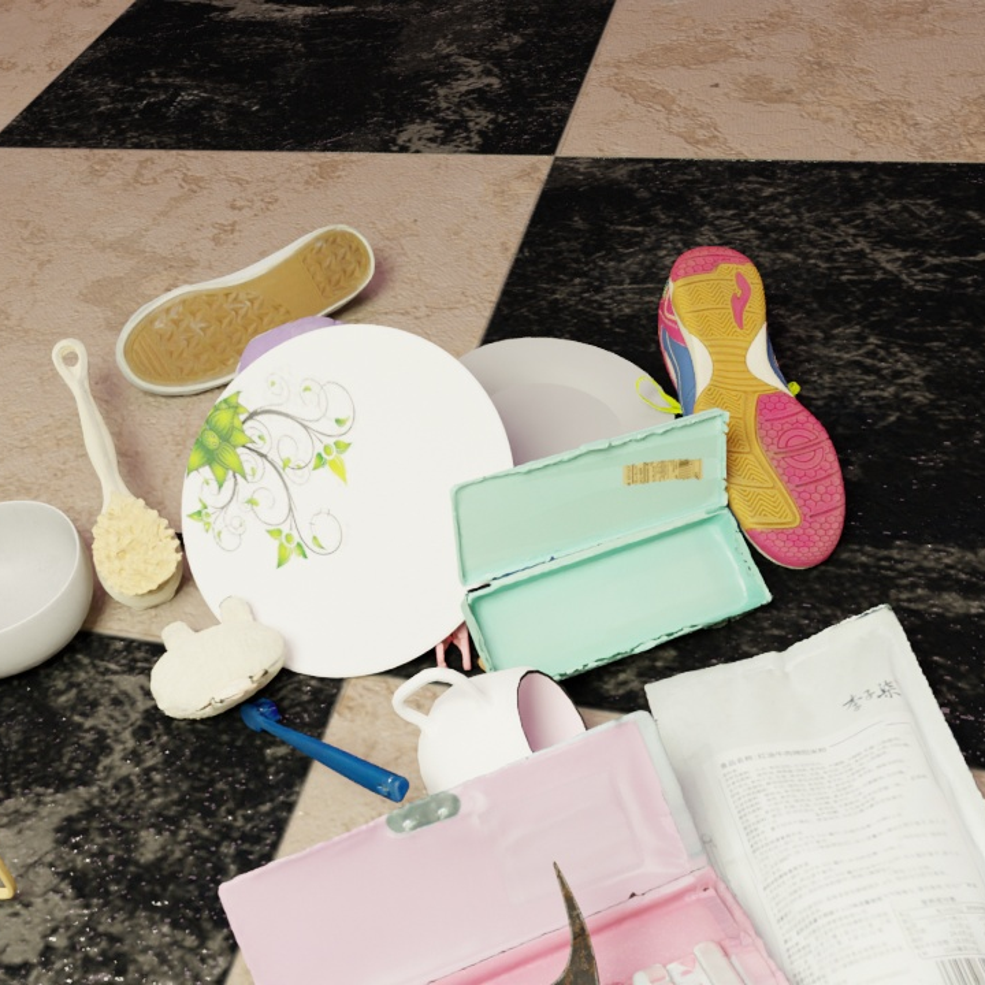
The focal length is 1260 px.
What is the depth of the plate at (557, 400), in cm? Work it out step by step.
Opposite edges: (511, 448), (676, 402)
Actual size across the view ~ 12.6 cm
Apparent size = sqrt((676 - 511)**2 + (448 - 402)**2) = 171 px
Distance from the camera = focal length * actual size / apparent size = 1260 * 12.6 / 171 = 92.8 cm
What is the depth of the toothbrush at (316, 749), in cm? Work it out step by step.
Opposite edges: (242, 705), (407, 791)
Actual size across the view ~ 10.3 cm
Apparent size = sqrt((407 - 242)**2 + (791 - 705)**2) = 186 px
Distance from the camera = focal length * actual size / apparent size = 1260 * 10.3 / 186 = 69.8 cm
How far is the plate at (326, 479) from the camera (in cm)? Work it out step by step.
Opposite edges: (344, 323), (344, 678)
Actual size across the view ~ 23.2 cm
Apparent size = 678 - 323 = 355 px
Distance from the camera = focal length * actual size / apparent size = 1260 * 23.2 / 355 = 82.3 cm
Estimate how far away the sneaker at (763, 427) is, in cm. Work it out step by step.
Opposite edges: (685, 251), (818, 565)
Actual size across the view ~ 23.3 cm
Apparent size = sqrt((818 - 685)**2 + (565 - 251)**2) = 341 px
Distance from the camera = focal length * actual size / apparent size = 1260 * 23.3 / 341 = 86.1 cm
